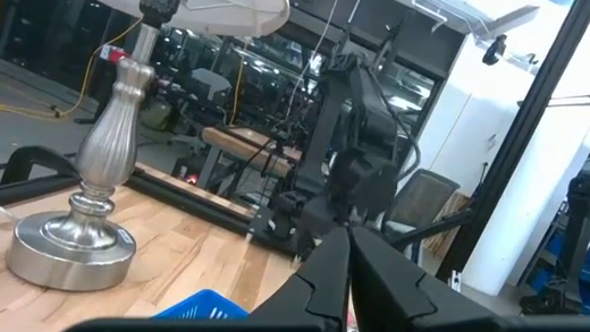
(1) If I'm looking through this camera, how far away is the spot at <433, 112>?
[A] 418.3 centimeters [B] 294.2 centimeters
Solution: A
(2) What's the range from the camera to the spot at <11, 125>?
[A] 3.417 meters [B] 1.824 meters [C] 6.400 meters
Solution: A
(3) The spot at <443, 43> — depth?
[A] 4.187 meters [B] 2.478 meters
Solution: A
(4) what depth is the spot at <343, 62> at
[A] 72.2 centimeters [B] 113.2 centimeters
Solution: A
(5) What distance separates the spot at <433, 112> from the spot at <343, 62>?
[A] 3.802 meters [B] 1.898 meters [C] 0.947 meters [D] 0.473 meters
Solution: A
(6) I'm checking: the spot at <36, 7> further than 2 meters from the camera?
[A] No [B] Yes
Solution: B
